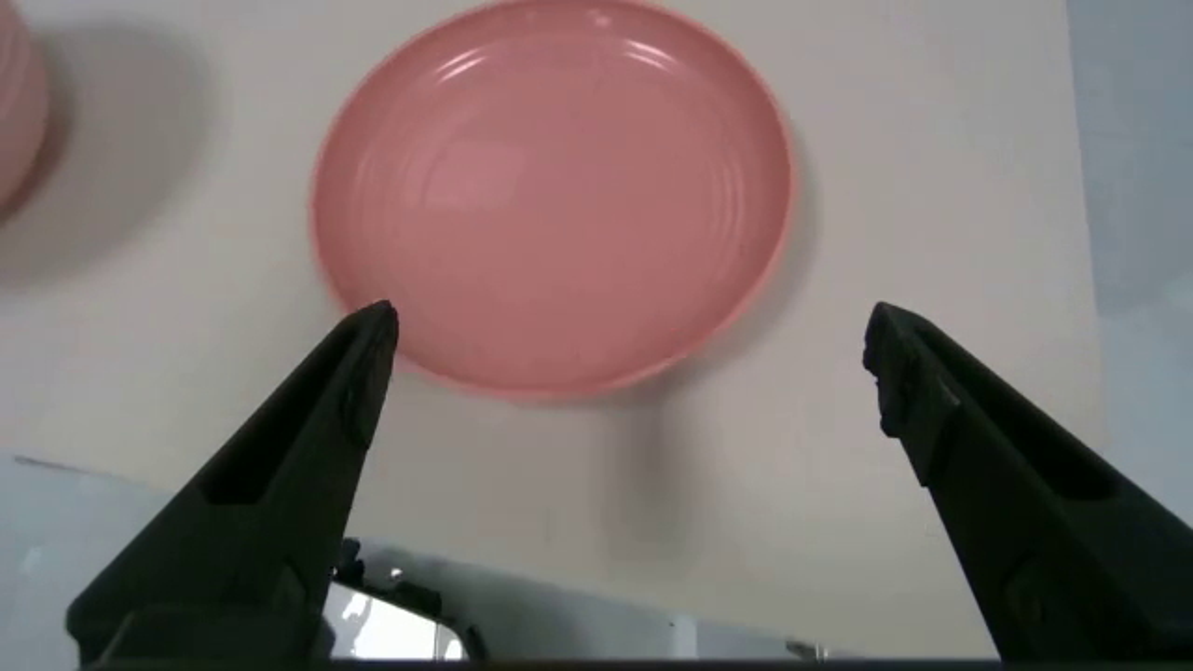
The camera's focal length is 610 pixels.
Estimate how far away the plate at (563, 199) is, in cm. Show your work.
True size ≈ 16.5 cm
Edge pixels: (312, 199), (789, 199)
Size in pixels = 789 − 312 = 477 px
Depth = focal length × true size / size in pixels = 610 × 16.5 / 477 = 21.1 cm
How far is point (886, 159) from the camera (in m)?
0.222
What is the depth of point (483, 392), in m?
0.189
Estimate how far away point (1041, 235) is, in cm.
20.5
